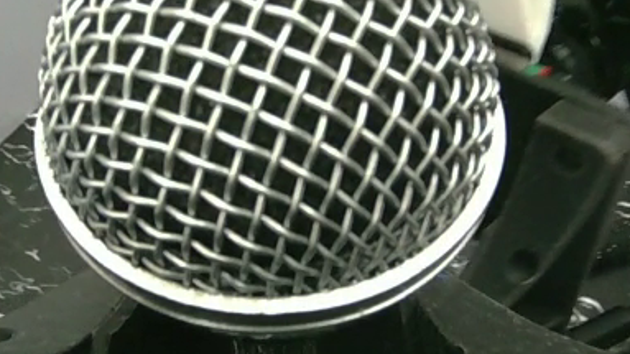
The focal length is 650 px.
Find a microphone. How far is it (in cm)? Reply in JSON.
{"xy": [270, 130], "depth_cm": 6.7}
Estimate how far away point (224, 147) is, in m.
0.067
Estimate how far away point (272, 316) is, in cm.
7.5
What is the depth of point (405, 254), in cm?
7.7
